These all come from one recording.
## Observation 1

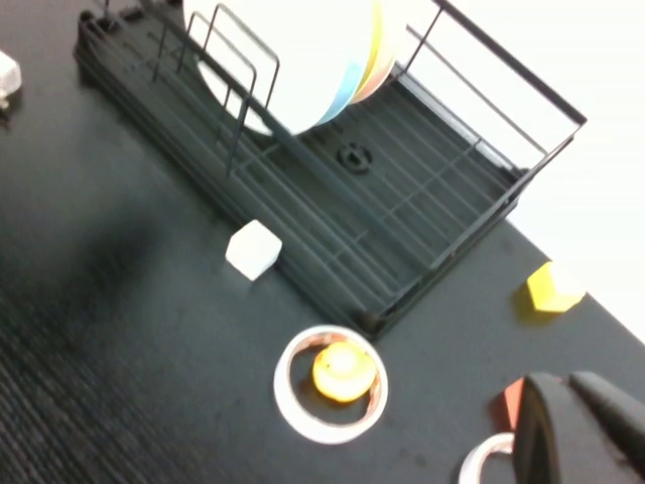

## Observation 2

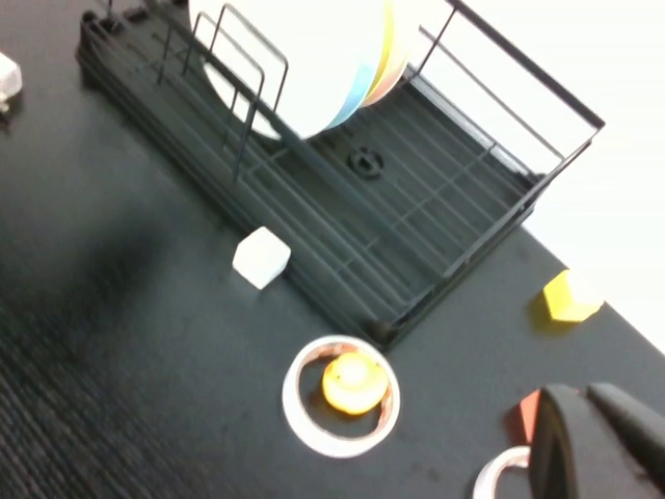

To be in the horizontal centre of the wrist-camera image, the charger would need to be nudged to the right.
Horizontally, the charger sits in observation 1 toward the left.
